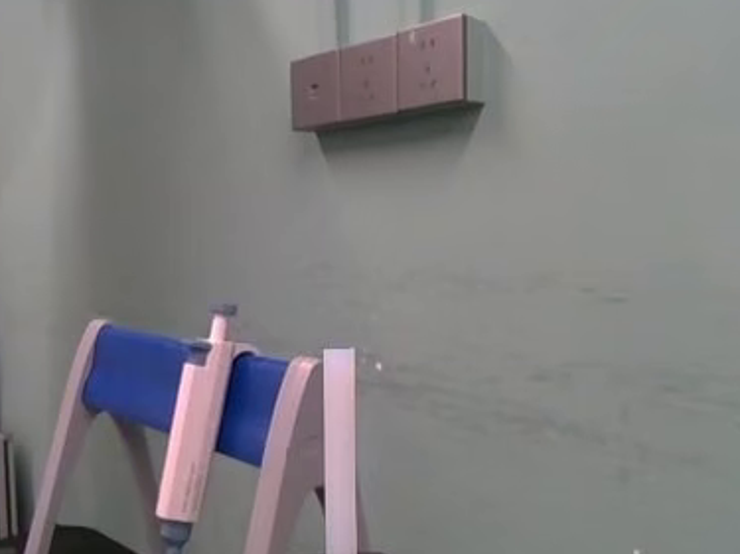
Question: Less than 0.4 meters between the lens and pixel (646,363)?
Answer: no

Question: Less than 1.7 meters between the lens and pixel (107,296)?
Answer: yes

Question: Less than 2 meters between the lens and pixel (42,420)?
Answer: yes

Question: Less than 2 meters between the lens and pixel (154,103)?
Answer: yes

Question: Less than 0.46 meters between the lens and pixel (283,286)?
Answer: no

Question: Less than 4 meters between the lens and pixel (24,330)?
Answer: yes

